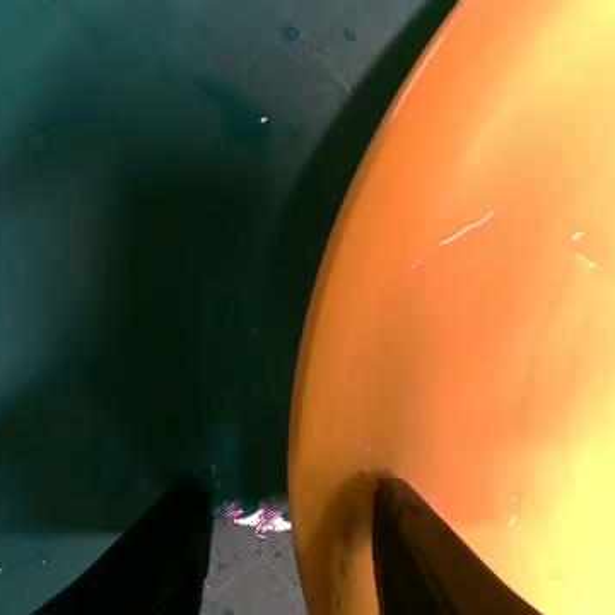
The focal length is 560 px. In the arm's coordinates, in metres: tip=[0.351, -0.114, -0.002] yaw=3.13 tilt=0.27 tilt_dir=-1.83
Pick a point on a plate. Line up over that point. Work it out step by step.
Plate: at (562, 308)
Where the gripper would land: (286, 505)
Error right in the picture ~ 0.046 m
Error up in the picture ~ 0.036 m
Picture right, in the arm's axes = (cos(yaw), sin(yaw)) = (cos(3.13), sin(3.13)) = (-1.000, 0.012)
Picture up, in the arm's axes = (-sin(yaw), cos(yaw)) = (-0.012, -1.000)
Move = error right * picture right + error up * picture up = 0.046 * (-1.000, 0.012) + 0.036 * (-0.012, -1.000) = (-0.046, -0.035) m
Target = tip + move = (0.351, -0.114) + (-0.046, -0.035) = (0.305, -0.149) m
Length of the move = sqrt((-0.046)**2 + (-0.035)**2) = 0.058 m
Lined up already (within 0.02 m)? 0.058 >= 0.02, so no
